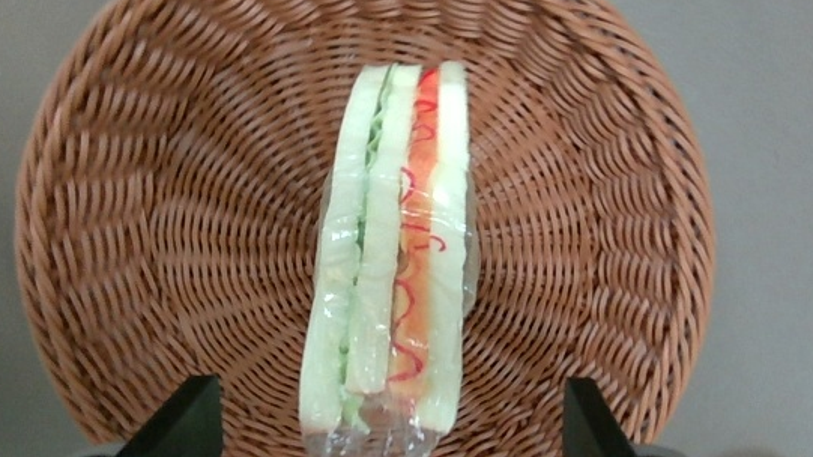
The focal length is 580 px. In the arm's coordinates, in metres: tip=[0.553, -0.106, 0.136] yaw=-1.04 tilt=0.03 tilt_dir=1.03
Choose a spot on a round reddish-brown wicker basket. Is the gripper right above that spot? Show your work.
Round reddish-brown wicker basket: at (176, 163)
Spot straight below the gripper: (399, 368)
Error right in the picture: about -0.116 m
Error up in the picture: about 0.054 m
Picture right, in the arm's axes = (cos(yaw), sin(yaw)) = (cos(-1.04), sin(-1.04)) = (0.506, -0.862)
Picture up, in the arm's axes = (-sin(yaw), cos(yaw)) = (0.862, 0.506)
Move = error right * picture right + error up * picture up = -0.116 * (0.506, -0.862) + 0.054 * (0.862, 0.506) = (-0.012, 0.127) m
New position = tip + move = (0.553, -0.106) + (-0.012, 0.127) = (0.541, 0.021) m
Length of the move = sqrt((-0.012)^2 + 0.127^2) = 0.128 m
Lined up (within 0.02 m)? 0.128 >= 0.02, so no
